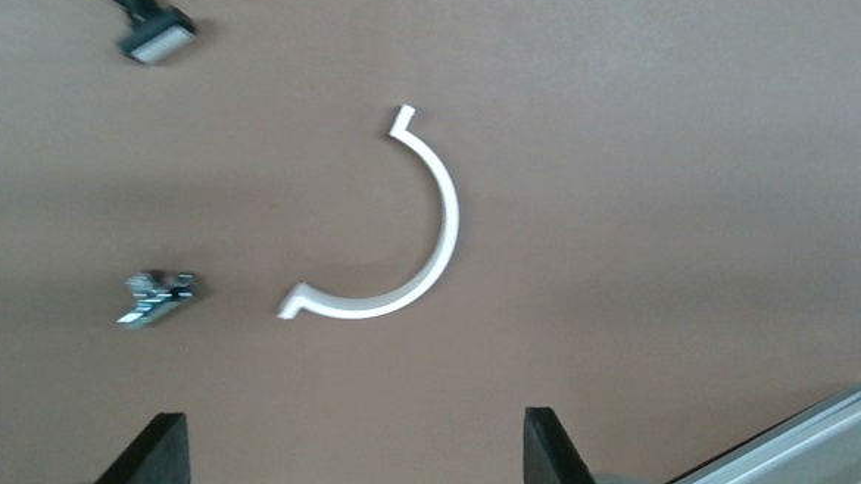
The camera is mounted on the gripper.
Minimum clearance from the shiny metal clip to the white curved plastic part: 6.8 centimeters
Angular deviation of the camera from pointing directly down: 16 deg
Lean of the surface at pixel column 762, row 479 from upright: 80 deg
